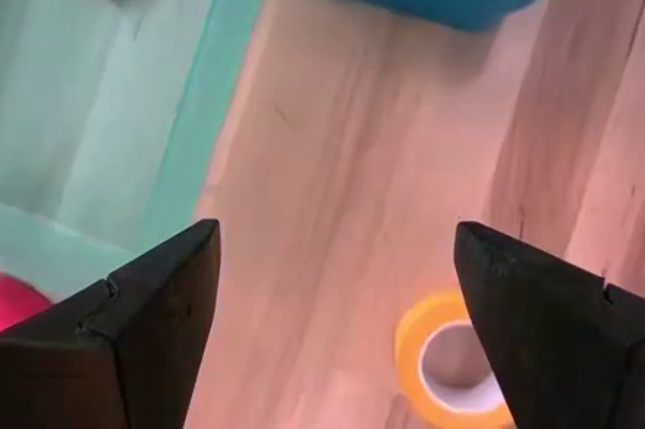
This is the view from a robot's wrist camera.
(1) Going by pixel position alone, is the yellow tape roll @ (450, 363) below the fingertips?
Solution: yes
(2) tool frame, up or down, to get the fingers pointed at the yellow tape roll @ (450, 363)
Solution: down
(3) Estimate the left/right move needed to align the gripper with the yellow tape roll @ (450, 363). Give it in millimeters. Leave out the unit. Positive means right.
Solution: 66
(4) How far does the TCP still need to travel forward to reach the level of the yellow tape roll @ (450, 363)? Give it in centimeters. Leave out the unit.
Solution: 9.4
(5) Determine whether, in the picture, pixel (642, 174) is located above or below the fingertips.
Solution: above
